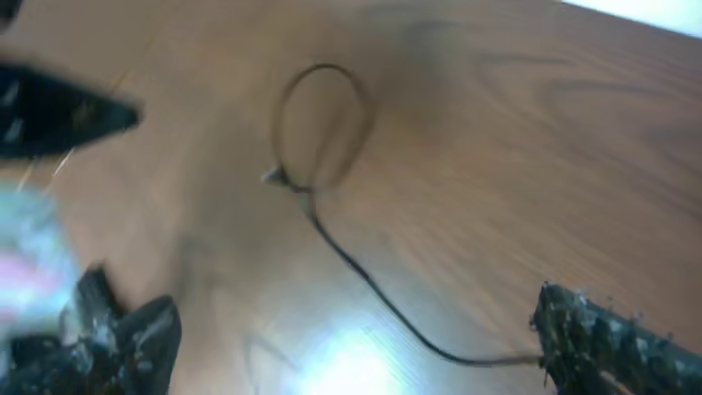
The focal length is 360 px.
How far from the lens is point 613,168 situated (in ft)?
1.121

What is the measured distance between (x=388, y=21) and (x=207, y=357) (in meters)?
0.546

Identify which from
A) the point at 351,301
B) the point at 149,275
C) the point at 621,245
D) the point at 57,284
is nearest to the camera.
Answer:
the point at 621,245

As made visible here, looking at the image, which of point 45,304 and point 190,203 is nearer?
point 190,203

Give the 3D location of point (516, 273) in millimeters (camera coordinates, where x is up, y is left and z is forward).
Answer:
(-78, -169, 356)

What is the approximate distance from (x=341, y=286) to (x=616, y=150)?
12.81 inches

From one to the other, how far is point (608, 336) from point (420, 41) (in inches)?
18.68

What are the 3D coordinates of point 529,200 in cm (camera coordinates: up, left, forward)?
(-0.4, -18.8, 36.8)

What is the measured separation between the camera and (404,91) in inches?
18.50

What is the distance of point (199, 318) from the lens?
52.9 centimetres

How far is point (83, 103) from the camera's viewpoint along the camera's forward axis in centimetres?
22.5

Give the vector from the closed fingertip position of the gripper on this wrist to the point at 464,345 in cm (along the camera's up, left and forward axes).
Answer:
(-11.6, -11.9, 26.5)

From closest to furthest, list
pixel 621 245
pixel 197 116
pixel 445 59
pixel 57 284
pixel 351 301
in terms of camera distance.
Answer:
pixel 621 245
pixel 351 301
pixel 445 59
pixel 197 116
pixel 57 284

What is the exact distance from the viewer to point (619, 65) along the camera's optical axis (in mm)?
363

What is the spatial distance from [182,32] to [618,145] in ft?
2.633

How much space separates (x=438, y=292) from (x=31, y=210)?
1021 mm

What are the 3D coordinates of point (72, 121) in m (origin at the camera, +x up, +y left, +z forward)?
(0.048, 0.176, 0.225)

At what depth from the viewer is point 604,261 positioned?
0.325m

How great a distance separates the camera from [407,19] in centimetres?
49.9

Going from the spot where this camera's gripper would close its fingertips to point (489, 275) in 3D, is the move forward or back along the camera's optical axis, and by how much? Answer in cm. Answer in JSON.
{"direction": "forward", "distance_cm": 27.2}

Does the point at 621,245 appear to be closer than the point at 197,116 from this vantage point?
Yes

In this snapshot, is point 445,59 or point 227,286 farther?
point 227,286

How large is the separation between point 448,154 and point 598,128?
150mm

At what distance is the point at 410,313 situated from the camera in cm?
39.2

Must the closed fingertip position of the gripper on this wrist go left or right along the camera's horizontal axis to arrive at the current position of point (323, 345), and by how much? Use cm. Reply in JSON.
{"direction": "left", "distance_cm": 2.9}

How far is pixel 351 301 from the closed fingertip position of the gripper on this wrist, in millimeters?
344

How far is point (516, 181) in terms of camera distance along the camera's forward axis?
1.242 feet
